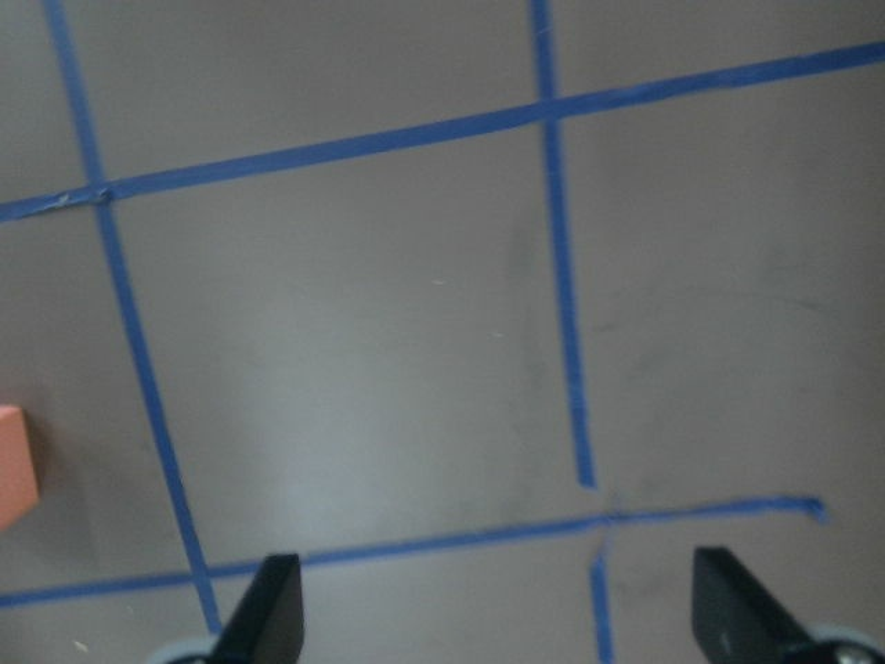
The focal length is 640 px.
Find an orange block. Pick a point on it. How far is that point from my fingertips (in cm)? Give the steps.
Where the fingertips would meet: at (493, 565), depth ≈ 16.0 cm
Orange block: at (20, 497), depth ≈ 37.4 cm
Ahead = object depth - fingertip depth = 37.4 - 16.0 = 21.4 cm
Right of the fingertips ≈ -26.1 cm
Down from the fingertips ≈ 3.8 cm
Distance = sqrt(ahead^2 + right^2 + down^2) = sqrt(21.4^2 + (-26.1)^2 + 3.8^2) = 34.0 cm
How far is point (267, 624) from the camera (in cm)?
11.8
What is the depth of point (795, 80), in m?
0.320
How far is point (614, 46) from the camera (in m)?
0.320
